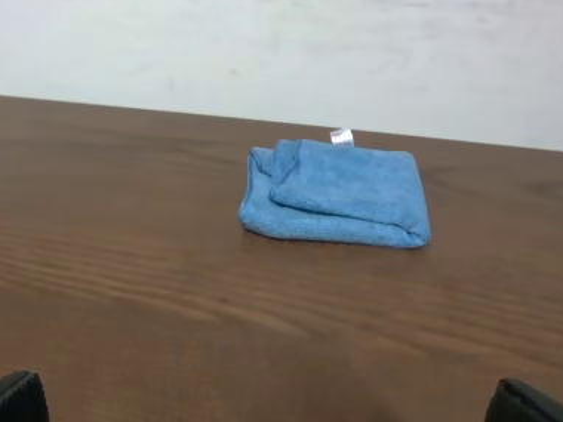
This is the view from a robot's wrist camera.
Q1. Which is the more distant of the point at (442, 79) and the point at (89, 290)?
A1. Farther: the point at (442, 79)

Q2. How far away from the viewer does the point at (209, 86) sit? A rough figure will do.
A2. 65 centimeters.

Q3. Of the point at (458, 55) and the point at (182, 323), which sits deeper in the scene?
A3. The point at (458, 55) is further away.

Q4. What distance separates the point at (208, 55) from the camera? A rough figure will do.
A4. About 63 centimeters.

